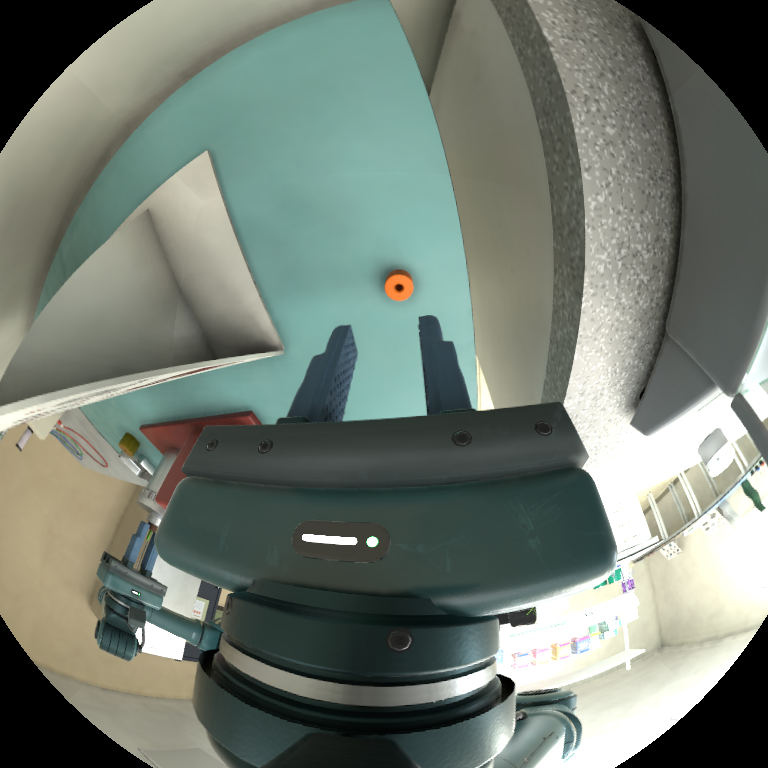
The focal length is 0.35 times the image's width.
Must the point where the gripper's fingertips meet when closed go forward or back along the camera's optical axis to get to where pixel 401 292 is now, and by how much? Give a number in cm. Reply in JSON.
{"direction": "forward", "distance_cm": 3.1}

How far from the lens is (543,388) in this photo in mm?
216

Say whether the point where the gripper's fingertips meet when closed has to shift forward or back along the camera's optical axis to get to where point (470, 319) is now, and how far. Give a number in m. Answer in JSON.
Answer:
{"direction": "forward", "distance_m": 0.054}

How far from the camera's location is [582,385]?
16.3 cm

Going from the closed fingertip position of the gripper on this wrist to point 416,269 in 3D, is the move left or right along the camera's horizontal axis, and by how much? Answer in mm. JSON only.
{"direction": "right", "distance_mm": 22}

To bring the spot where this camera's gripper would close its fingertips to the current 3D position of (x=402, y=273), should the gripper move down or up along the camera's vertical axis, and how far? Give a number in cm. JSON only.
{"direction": "up", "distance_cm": 4.9}

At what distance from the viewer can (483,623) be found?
0.031m

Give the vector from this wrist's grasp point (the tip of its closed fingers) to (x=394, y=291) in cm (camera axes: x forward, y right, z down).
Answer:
(3.1, 0.6, -3.7)

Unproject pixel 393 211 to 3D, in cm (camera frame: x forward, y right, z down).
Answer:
(15.6, 0.6, -11.6)

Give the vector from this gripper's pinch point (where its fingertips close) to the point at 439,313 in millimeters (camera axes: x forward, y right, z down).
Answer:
(53, 42, -28)

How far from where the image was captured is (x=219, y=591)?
2.082 metres

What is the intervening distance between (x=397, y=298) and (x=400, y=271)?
20 millimetres

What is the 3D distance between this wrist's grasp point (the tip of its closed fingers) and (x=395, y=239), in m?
0.076

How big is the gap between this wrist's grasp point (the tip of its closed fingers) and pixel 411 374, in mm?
98

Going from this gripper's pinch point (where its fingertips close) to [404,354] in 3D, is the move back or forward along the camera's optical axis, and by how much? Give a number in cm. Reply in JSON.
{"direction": "forward", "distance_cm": 8.1}

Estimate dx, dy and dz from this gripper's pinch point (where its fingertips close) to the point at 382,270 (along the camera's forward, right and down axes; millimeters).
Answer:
(35, -3, -55)

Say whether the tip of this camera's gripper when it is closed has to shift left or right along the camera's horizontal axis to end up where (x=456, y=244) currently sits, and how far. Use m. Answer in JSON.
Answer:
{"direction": "right", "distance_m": 0.049}

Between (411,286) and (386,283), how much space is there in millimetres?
17

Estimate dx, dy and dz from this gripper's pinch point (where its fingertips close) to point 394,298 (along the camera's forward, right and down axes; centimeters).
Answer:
(3.4, 0.6, -3.3)

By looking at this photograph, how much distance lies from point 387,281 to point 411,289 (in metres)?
0.018
